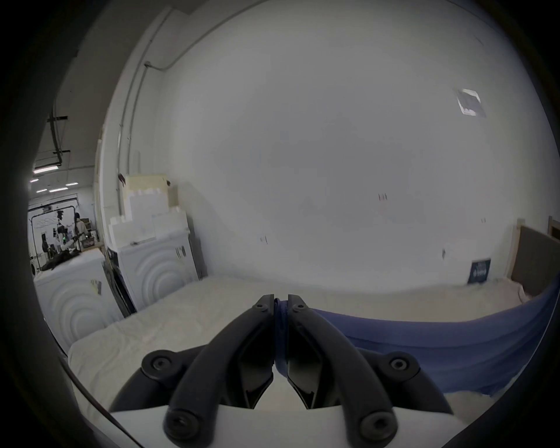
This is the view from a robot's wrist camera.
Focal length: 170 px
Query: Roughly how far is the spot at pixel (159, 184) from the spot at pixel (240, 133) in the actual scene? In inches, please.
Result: Approx. 30.8 inches.
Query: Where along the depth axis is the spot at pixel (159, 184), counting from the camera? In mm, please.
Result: Approx. 1077 millimetres.
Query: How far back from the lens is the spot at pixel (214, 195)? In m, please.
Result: Approx. 1.083 metres.
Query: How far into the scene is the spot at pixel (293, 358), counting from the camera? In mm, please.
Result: Approx. 75 millimetres.
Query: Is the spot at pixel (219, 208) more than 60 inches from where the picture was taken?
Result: No.
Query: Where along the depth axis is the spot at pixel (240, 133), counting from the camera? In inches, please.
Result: Approx. 35.6 inches.
